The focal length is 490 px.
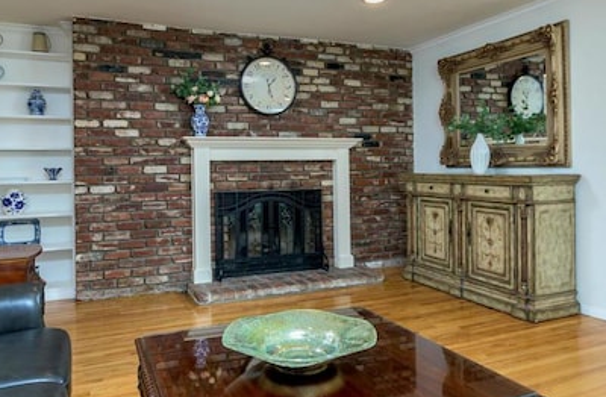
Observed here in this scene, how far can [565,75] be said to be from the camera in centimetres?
375

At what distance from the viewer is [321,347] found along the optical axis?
168 centimetres

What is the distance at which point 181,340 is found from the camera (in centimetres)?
191

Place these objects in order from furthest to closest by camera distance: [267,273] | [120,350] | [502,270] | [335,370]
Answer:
[267,273], [502,270], [120,350], [335,370]

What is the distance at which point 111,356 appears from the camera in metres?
2.95

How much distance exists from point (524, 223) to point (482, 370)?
7.39 feet

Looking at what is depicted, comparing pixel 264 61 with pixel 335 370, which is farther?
pixel 264 61

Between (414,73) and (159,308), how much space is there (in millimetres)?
3632

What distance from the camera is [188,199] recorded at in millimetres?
4508

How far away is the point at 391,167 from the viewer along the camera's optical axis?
17.8 feet

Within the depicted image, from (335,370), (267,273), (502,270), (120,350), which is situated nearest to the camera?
(335,370)

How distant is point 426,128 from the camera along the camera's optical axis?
532cm

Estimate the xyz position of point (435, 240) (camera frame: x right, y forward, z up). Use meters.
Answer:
(1.20, 4.51, -0.37)

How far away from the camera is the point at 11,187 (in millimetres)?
4221

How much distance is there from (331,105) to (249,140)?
106 cm

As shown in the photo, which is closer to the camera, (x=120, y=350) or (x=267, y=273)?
(x=120, y=350)

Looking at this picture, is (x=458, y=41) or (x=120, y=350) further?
(x=458, y=41)

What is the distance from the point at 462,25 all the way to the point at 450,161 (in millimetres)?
1299

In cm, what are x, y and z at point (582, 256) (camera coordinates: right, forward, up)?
(207, 371, -43)

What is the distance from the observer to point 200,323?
3.52m

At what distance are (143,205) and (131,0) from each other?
171 centimetres

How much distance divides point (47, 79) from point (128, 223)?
4.89ft

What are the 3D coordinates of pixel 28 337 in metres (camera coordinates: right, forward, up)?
(-1.08, 1.92, -0.54)
